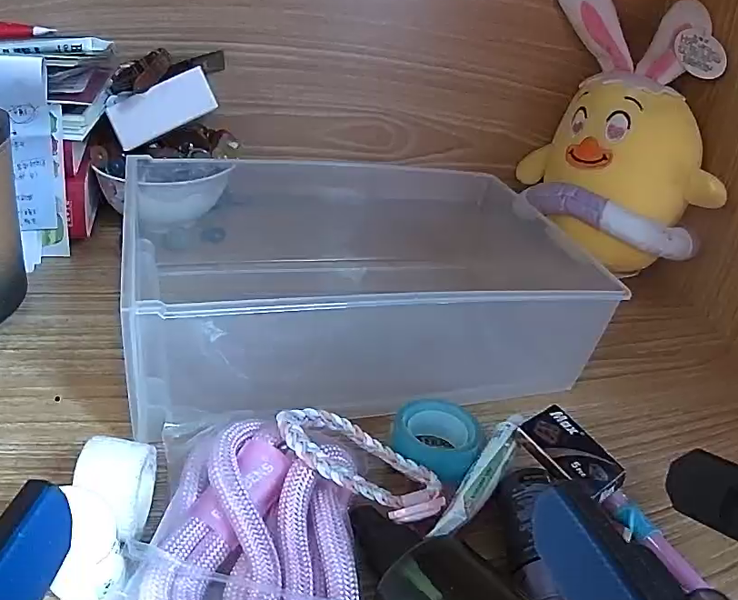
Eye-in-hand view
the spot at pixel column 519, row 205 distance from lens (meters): 0.370
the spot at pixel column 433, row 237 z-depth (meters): 0.414
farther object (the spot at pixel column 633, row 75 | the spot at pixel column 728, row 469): spot at pixel column 633, row 75
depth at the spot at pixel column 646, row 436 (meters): 0.302
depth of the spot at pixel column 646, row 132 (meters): 0.399
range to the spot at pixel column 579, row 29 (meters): 0.453
